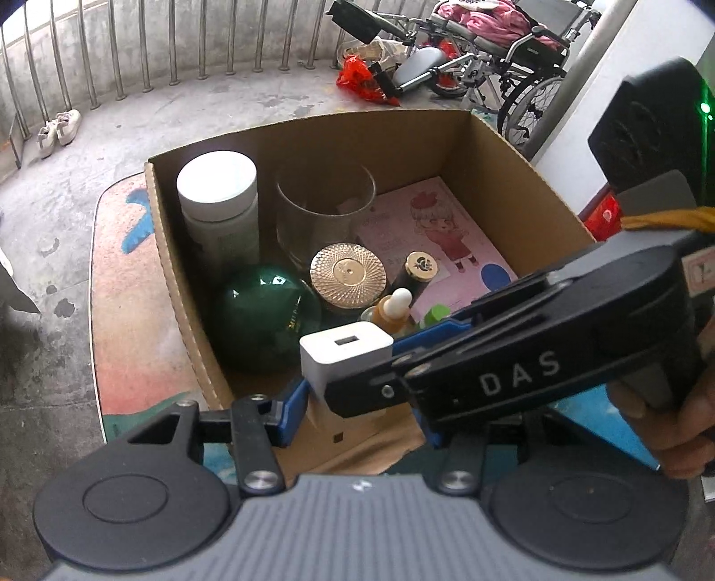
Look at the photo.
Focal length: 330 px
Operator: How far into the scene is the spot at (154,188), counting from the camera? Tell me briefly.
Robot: Somewhere near 16.3 cm.
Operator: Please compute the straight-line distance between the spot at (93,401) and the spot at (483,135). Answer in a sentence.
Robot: That's roughly 90.0 cm.
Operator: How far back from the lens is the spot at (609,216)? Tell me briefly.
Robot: Around 91.6 cm.
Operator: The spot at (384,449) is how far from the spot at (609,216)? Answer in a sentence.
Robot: That's roughly 119.4 cm.
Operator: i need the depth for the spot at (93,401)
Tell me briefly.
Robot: 57.4 cm, roughly.
